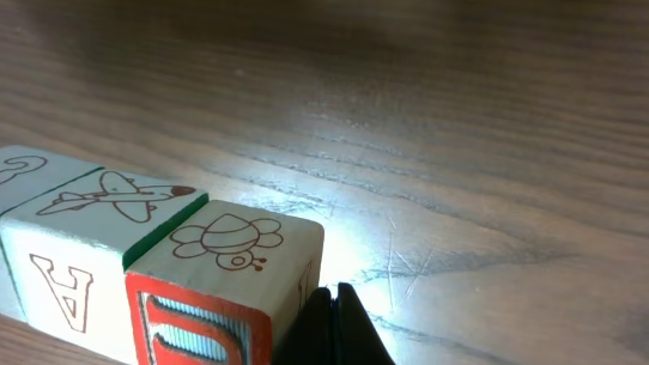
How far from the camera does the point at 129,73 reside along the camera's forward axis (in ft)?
0.626

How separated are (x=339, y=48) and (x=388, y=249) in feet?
0.315

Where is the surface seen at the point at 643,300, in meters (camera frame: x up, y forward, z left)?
(-0.052, 0.171, -0.141)

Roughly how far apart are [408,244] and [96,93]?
0.174 metres

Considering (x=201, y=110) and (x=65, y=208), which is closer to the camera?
(x=65, y=208)

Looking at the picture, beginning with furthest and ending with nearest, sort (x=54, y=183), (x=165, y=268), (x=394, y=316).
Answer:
(x=394, y=316)
(x=54, y=183)
(x=165, y=268)

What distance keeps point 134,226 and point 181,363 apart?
0.106 feet

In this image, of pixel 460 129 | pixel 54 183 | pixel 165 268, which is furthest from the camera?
pixel 460 129

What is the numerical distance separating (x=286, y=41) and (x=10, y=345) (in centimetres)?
26.2

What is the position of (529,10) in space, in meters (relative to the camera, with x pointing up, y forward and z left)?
(0.069, 0.154, -0.083)

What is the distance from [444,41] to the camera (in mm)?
162

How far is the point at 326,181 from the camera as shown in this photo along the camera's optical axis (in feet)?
0.607

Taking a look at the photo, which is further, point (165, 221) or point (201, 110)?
point (201, 110)

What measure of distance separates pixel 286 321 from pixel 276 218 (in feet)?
0.101

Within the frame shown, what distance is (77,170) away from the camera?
0.372 ft

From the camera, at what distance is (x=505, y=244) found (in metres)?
0.177

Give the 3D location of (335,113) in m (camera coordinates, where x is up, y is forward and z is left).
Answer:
(0.032, 0.177, -0.005)

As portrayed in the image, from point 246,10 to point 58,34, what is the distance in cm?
10.1

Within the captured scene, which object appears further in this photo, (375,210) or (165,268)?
(375,210)

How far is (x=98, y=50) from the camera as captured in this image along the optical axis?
191 mm

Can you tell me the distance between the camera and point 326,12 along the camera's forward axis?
168 mm

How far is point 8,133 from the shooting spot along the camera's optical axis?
0.693ft

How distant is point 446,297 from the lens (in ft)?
0.614
